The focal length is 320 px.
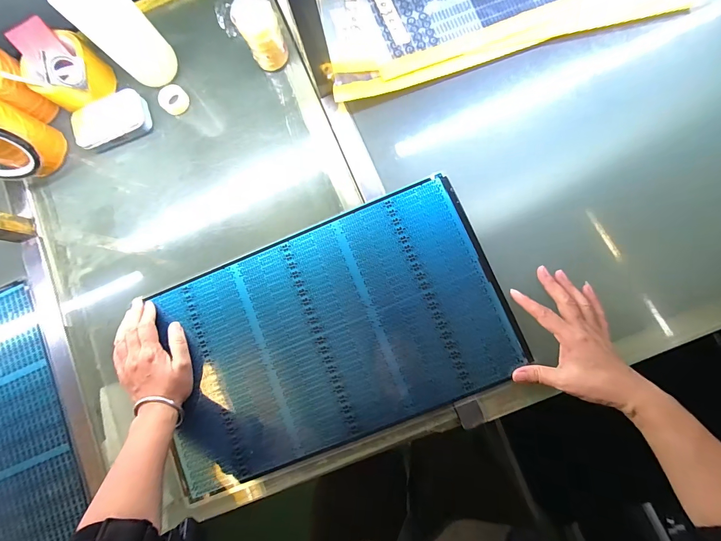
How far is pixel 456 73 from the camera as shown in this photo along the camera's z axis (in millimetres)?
437

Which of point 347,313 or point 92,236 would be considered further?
point 92,236

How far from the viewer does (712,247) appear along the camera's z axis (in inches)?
18.31

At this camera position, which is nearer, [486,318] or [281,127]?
[486,318]

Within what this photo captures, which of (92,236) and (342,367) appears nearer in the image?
(342,367)

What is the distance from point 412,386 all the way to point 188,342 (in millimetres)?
308

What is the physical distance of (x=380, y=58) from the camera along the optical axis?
0.460 m

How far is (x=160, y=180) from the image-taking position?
473mm

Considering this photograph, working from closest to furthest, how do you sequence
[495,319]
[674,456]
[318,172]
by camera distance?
[674,456], [495,319], [318,172]

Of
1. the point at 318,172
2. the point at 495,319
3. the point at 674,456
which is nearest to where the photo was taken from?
the point at 674,456

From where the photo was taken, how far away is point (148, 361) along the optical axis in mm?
405

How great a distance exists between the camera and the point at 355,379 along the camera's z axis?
413mm

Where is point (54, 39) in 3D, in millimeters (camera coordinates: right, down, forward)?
(-440, -332, 453)

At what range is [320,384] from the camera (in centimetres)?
41.7

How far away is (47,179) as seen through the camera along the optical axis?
0.513 metres

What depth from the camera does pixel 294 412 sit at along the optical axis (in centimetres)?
41.8

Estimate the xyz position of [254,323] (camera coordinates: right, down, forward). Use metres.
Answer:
(-0.146, 0.073, 0.433)

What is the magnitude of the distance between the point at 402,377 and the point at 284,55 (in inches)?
19.18

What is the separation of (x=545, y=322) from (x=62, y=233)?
2.310ft

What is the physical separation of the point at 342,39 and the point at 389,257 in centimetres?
33.8

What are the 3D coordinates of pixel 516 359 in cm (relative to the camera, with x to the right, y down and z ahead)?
(19.5, 11.2, 39.6)

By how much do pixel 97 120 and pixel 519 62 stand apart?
0.616 m

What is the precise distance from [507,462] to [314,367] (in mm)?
766
